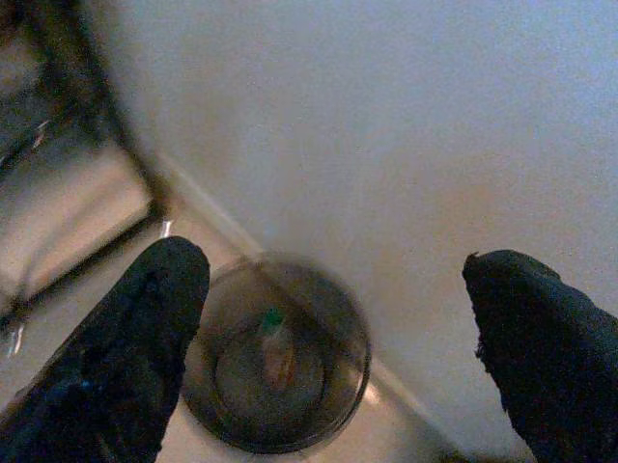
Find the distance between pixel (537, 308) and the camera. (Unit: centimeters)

Maybe 7.5 cm.

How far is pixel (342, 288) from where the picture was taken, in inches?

21.0 in, roughly.

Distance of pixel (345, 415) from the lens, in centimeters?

Close to 49.1 cm.

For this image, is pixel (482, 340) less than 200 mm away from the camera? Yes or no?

Yes.

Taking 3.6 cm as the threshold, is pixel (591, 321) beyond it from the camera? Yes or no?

Yes.

